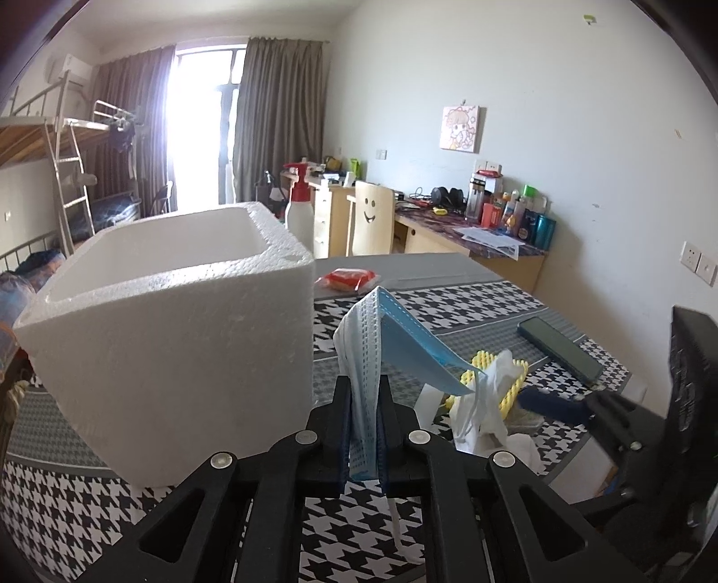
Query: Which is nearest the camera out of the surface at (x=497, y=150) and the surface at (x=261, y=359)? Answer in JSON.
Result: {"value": "surface at (x=261, y=359)"}
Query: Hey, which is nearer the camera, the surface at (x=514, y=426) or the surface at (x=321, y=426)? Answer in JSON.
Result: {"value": "surface at (x=321, y=426)"}
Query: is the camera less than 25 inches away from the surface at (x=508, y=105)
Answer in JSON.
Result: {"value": false}
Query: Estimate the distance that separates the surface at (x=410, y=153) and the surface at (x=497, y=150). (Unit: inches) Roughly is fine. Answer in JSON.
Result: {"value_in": 31}
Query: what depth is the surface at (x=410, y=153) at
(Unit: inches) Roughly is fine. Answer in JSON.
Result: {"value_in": 68}
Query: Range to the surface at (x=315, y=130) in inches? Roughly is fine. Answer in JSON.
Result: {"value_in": 121}
